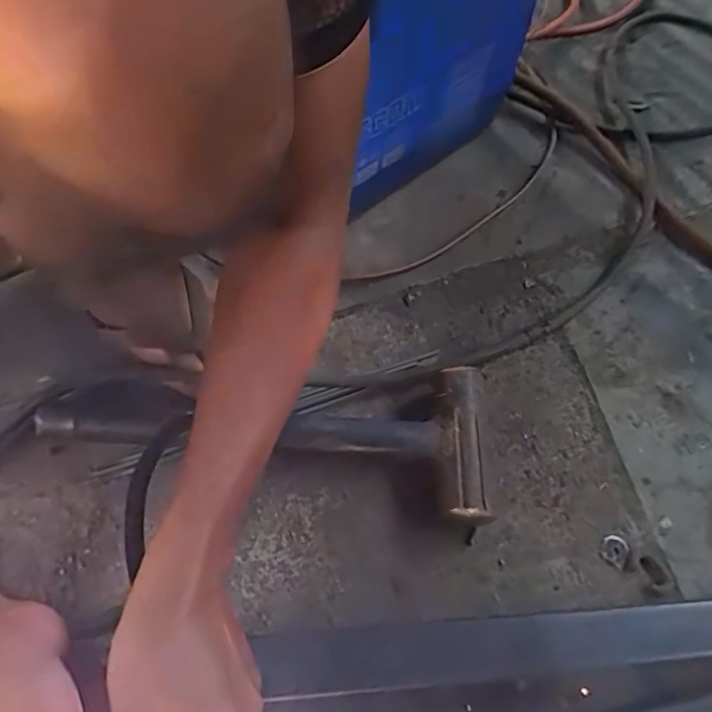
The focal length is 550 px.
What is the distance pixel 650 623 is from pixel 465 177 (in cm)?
49.5

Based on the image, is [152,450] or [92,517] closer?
[152,450]

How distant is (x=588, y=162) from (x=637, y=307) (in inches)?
8.56

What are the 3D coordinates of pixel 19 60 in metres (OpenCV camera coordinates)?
(-0.074, -0.065, 0.121)

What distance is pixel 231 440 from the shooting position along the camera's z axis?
0.32 metres

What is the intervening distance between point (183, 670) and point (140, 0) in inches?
11.53

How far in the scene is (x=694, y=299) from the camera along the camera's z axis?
1.982 feet

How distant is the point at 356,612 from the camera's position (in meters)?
0.42

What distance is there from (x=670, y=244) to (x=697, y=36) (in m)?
0.39

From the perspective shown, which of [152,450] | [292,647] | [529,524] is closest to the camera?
[152,450]

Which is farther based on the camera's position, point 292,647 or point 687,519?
point 687,519

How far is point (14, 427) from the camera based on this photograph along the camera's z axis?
0.47 meters

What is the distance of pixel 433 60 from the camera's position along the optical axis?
0.52 metres

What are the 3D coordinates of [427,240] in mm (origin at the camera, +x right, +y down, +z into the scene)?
(80, -129, 619)

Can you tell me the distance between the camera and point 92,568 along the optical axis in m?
0.43

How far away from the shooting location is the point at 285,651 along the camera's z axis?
408 mm

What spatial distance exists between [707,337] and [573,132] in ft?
1.02

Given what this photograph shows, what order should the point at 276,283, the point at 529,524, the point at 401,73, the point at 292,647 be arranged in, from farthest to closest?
the point at 401,73 → the point at 529,524 → the point at 292,647 → the point at 276,283

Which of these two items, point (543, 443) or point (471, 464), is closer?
point (471, 464)

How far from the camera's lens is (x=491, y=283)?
59.3 centimetres

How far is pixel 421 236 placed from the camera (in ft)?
2.04

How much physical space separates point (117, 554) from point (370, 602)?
0.20m

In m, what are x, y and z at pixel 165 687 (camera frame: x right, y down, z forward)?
(-0.096, 0.167, 0.280)
